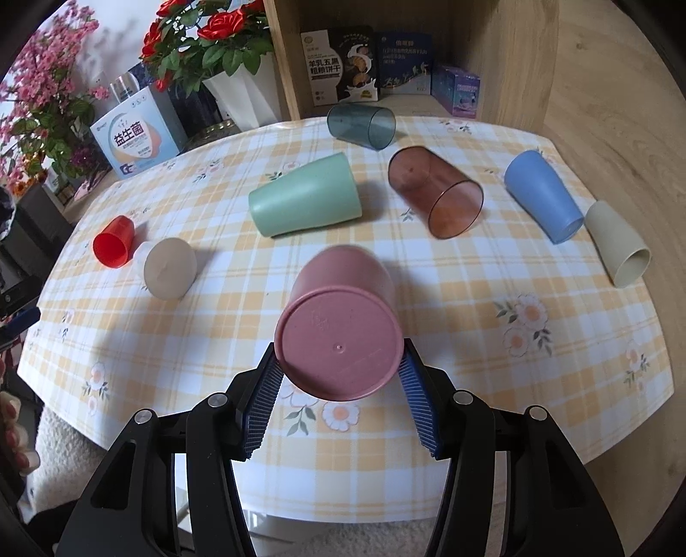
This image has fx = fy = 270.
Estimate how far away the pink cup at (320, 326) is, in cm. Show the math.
Actual span ≈ 4.8 cm
Endpoints: (275, 335), (395, 313)
Apparent span = √((395 - 275)² + (335 - 313)²) = 122 px
Depth = focal length · actual span / apparent span = 270 · 4.8 / 122 = 10.6 cm
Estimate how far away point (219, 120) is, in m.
0.643
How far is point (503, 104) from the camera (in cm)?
36.5
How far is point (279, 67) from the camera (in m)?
0.345
